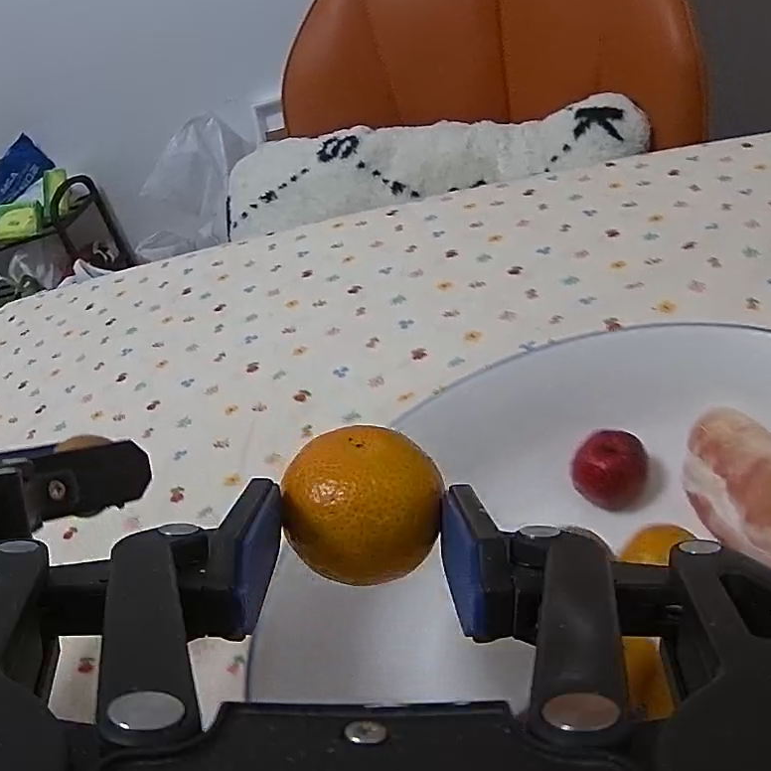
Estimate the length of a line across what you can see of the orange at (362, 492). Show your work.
Physical size ≈ 3.1 cm
Edges: (362, 425), (362, 584)
Size in the image = 584 - 425 = 159 px
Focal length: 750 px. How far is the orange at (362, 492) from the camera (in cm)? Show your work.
Depth = focal length · physical size / size in the image = 750 · 3.1 / 159 = 14.6 cm
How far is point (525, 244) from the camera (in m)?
0.39
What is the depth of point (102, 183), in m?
1.90
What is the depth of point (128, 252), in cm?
199.5
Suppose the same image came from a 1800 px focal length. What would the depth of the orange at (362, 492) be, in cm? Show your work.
Depth = focal length · physical size / size in the image = 1800 · 3.1 / 159 = 35.1 cm
